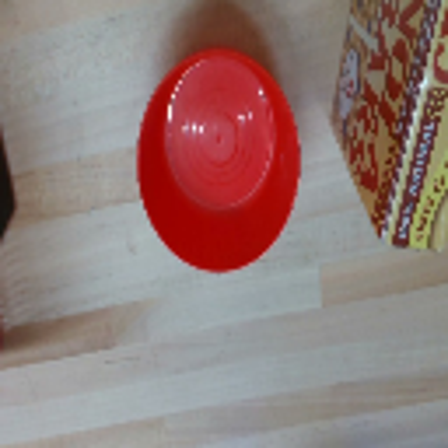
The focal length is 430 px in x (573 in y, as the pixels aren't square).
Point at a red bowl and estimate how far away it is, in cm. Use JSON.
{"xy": [218, 148], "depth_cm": 31.3}
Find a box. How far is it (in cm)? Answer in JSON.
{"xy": [390, 106], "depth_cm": 21.4}
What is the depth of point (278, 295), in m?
0.361
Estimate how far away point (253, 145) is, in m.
0.313
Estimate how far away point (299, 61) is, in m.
0.292
